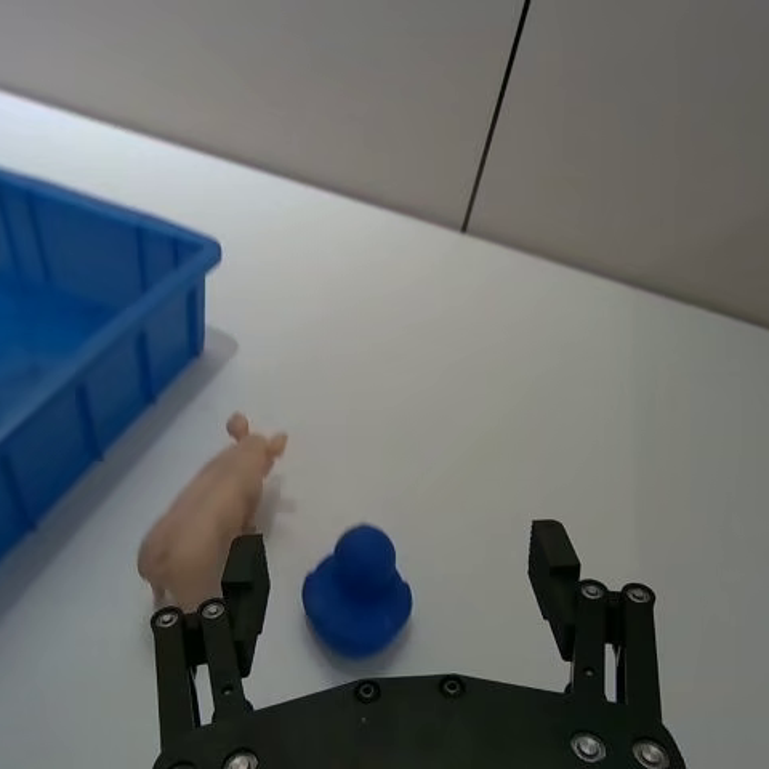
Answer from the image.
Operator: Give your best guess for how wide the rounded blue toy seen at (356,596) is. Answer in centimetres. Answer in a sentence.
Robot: In reality, the rounded blue toy seen at (356,596) is 4.3cm wide.
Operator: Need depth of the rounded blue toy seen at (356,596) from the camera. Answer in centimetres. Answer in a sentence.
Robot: The distance between the lens and the rounded blue toy seen at (356,596) is 25.8cm.
